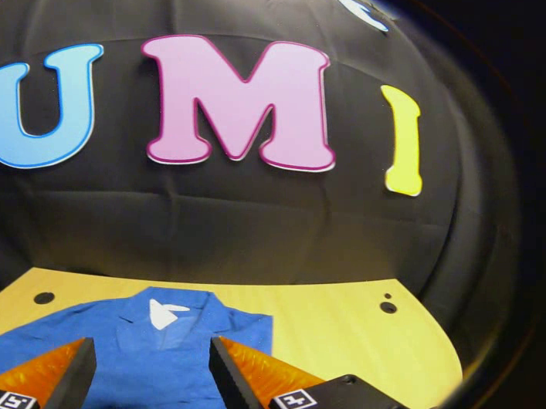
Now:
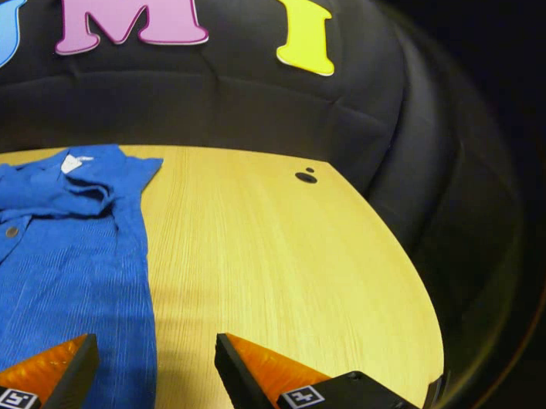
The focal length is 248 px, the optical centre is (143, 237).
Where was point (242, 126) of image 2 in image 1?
[336, 261]
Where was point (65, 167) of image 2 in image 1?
[156, 321]
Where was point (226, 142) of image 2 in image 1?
[317, 277]
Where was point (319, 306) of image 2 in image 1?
out of view
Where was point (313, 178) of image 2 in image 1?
[394, 306]
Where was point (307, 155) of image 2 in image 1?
[380, 276]
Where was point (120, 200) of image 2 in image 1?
hidden
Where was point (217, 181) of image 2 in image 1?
[327, 335]
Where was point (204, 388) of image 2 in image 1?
out of view
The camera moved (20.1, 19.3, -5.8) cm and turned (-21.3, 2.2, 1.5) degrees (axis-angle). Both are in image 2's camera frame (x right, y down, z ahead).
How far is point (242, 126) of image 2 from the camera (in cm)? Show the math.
Same point in image 1: (336, 261)
Lens distortion: too large to triangulate
Depth by eye ≈ 53.5 cm
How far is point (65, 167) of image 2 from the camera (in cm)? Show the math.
Same point in image 1: (156, 321)
Lens distortion: too large to triangulate
Depth by eye ≈ 56.0 cm
